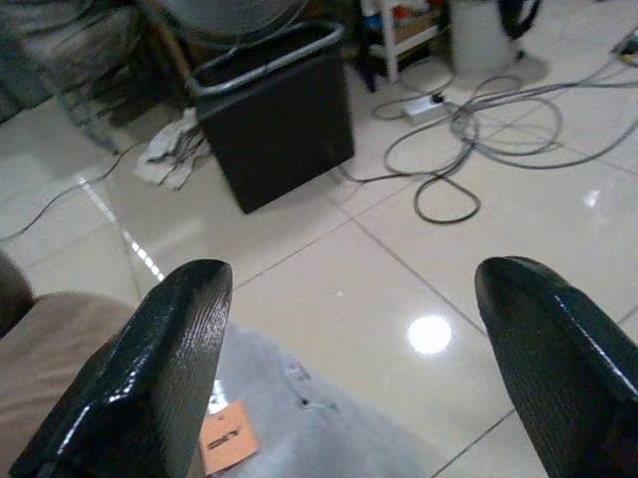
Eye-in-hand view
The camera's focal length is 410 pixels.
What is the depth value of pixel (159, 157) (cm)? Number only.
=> 134.2
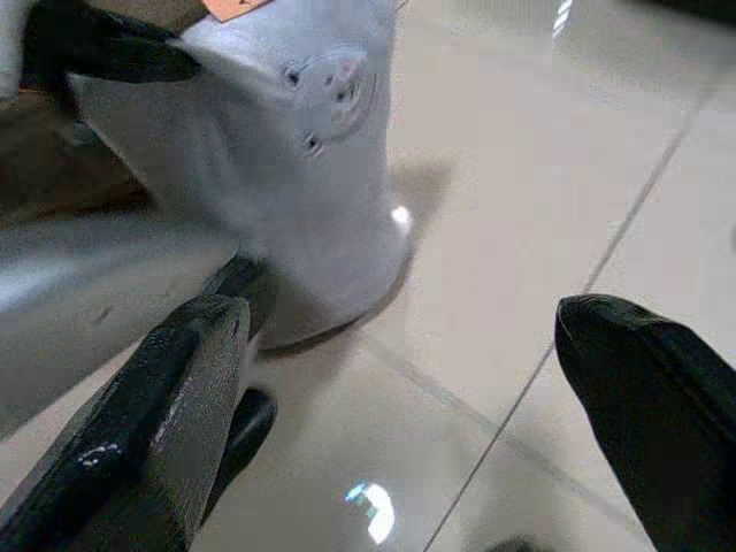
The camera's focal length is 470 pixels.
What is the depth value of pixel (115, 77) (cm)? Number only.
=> 28.1
